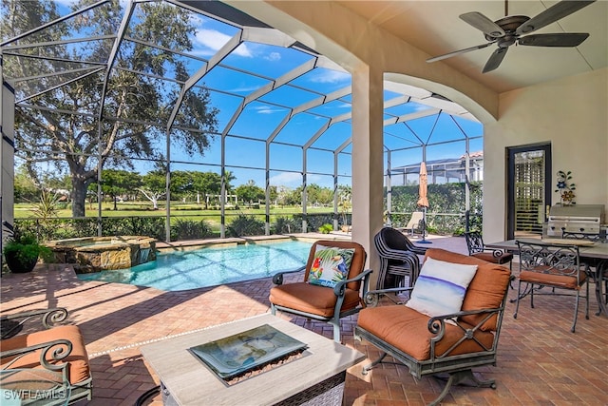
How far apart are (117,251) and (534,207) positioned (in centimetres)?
996

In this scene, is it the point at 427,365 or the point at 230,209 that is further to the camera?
the point at 230,209

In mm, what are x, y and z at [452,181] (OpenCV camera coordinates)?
(6118, -899, 12609)

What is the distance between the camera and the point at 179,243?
10328mm

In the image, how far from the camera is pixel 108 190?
9.84 metres

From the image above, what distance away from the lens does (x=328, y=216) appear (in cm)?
1512

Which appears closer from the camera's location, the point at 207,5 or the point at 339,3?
the point at 339,3

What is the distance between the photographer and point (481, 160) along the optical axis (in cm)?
1162

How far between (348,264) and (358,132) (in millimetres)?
2269

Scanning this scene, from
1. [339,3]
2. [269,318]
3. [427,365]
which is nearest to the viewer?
[427,365]

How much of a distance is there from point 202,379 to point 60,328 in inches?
53.2

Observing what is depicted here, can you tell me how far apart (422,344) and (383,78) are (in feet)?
13.6

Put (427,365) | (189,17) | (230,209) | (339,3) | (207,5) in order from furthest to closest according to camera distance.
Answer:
(230,209) > (189,17) > (207,5) > (339,3) > (427,365)

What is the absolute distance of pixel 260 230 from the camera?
13.1 m

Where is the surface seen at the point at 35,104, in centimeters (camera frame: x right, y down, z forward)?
(-747, -275, 853)

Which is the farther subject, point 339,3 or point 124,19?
point 124,19

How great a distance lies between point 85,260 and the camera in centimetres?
695

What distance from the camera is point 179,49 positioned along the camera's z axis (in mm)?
7543

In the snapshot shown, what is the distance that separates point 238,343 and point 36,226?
938 cm

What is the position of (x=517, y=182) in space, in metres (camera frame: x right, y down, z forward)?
(5.19, -0.51, 7.46)

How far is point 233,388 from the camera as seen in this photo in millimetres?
1586

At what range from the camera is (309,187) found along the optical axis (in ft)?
46.6

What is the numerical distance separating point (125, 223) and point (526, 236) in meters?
11.6
